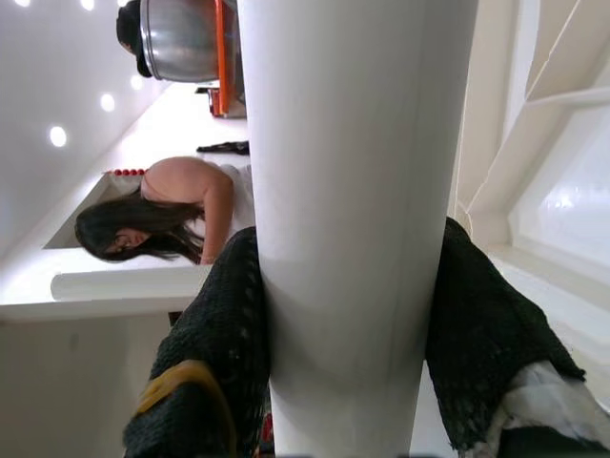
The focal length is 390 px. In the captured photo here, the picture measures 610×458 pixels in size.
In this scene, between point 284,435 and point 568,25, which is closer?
point 284,435

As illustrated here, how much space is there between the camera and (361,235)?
0.06 metres

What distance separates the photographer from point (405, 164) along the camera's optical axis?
0.06m

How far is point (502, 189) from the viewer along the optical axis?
0.919 ft

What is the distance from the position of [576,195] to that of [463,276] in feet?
0.69

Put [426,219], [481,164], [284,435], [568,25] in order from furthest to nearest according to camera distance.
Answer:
[481,164] > [568,25] > [284,435] > [426,219]

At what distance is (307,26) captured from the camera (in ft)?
0.17

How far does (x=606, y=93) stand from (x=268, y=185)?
0.23 meters

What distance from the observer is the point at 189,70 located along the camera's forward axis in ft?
4.24

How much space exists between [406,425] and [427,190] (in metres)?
0.06

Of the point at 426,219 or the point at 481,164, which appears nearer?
the point at 426,219

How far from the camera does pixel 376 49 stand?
2.07 inches

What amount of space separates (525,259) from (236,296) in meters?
0.25

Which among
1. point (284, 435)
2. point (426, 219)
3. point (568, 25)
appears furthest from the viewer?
point (568, 25)

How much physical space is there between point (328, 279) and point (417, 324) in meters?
0.02

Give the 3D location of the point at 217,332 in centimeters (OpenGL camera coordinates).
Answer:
(-1.4, -1.7, -6.0)

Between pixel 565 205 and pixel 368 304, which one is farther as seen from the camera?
pixel 565 205

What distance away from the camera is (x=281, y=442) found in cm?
9.0

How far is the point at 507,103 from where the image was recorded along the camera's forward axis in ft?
0.87

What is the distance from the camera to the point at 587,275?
0.22 metres

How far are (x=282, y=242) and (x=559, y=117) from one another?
253 mm

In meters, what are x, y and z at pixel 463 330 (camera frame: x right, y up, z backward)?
(0.027, -0.018, -0.066)

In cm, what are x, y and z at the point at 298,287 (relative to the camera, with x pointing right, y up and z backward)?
(-0.1, -1.1, -6.6)
